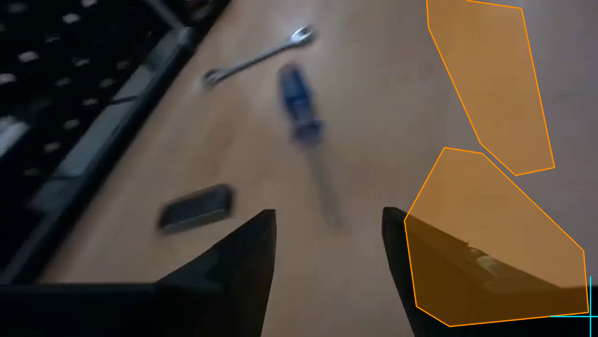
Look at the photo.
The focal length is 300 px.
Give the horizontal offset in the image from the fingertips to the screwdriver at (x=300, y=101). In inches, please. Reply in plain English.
Measured left/right from the fingertips, the screwdriver at (x=300, y=101) sits 0.4in left.
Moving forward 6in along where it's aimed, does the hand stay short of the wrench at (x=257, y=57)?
Yes.
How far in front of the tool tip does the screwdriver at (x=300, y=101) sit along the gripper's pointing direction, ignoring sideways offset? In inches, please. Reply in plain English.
Ignoring sideways offset, the screwdriver at (x=300, y=101) is ahead of the fingertips along the gripper's axis by 6.6in.
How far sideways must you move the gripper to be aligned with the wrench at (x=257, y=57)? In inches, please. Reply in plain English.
The horizontal offset in the image from the tool tip to the wrench at (x=257, y=57) is 2.5in left.
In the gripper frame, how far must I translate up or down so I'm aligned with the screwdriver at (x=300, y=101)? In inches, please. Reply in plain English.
In end-effector coordinates, the vertical delta from the gripper's pointing axis to the screwdriver at (x=300, y=101) is 0.9in up.
